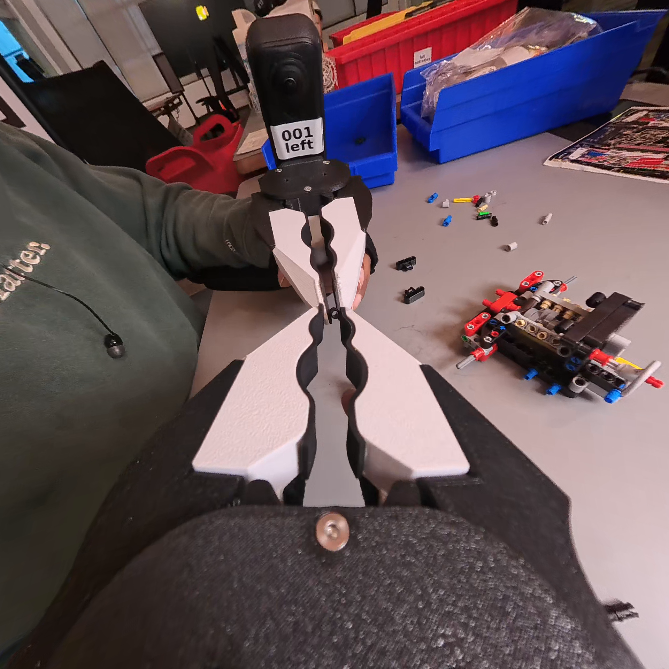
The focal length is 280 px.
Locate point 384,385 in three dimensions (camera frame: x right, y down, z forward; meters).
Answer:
(0.015, 0.016, 0.086)

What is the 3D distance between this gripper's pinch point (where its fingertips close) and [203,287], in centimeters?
36.1

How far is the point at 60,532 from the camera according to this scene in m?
0.17

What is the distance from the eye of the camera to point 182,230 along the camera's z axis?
375 millimetres

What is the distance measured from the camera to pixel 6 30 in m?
3.72

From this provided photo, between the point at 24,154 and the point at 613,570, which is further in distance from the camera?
the point at 24,154

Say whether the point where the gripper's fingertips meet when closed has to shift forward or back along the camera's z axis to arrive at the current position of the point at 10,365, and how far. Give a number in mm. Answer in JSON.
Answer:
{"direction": "forward", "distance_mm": 22}

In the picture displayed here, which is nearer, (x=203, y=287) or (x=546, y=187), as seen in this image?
(x=546, y=187)

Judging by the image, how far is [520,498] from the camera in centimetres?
5.8

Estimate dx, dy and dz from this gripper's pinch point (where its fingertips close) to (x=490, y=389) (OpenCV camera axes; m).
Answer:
(0.117, 0.056, 0.057)

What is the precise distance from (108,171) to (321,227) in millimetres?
321

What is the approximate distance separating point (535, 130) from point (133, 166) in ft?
3.83

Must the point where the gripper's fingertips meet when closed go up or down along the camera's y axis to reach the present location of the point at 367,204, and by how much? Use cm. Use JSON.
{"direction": "up", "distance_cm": 7.9}

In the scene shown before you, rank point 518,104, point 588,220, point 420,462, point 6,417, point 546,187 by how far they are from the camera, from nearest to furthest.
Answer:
point 420,462, point 6,417, point 588,220, point 546,187, point 518,104

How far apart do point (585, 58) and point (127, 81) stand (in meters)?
6.80

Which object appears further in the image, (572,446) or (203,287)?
(203,287)

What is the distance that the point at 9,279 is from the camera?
193 mm

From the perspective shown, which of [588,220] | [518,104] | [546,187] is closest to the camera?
[588,220]

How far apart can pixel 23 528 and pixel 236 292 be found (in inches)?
11.26

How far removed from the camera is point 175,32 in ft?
12.61

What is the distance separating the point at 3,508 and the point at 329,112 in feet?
2.48

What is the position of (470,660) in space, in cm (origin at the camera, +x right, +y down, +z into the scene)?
(1.8, 4.3, 3.7)

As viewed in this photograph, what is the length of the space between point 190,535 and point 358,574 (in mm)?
29

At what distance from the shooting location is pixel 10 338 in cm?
18.2

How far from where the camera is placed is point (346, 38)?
3.289 ft

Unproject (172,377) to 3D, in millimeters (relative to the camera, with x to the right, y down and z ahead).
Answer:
(-158, 42, 274)

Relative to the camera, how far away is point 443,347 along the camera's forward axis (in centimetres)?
24.4
